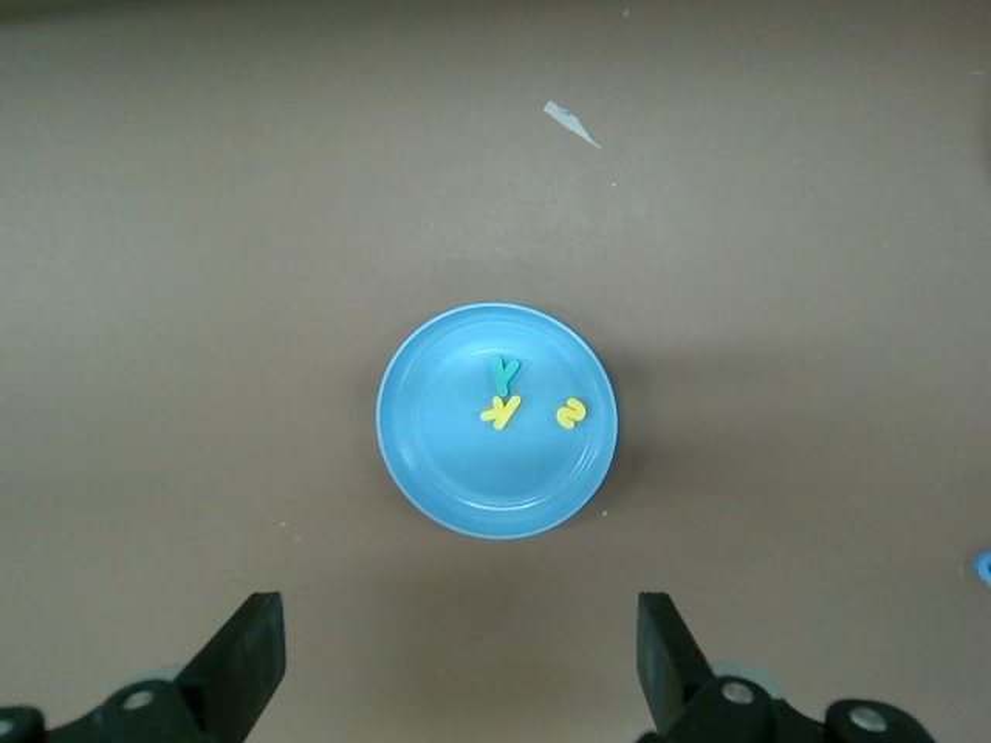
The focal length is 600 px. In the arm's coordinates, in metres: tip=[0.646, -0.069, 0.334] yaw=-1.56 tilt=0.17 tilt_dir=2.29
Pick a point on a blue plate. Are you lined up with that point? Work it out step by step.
Blue plate: pixel (511, 480)
Spot straight below the gripper: (539, 374)
Offset right in the picture: about -0.024 m
Offset up in the picture: about -0.091 m
Picture right, in the arm's axes = (cos(yaw), sin(yaw)) = (cos(-1.56), sin(-1.56)) = (0.011, -1.000)
Picture up, in the arm's axes = (-sin(yaw), cos(yaw)) = (1.000, 0.011)
Move = offset right * picture right + offset up * picture up = -0.024 * (0.011, -1.000) + (-0.091) * (1.000, 0.011) = (-0.091, 0.023) m
Target = tip + move = (0.646, -0.069) + (-0.091, 0.023) = (0.555, -0.046) m
Length of the move = sqrt((-0.091)^2 + 0.023^2) = 0.094 m
Lined up (within 0.02 m)? 0.094 >= 0.02, so no
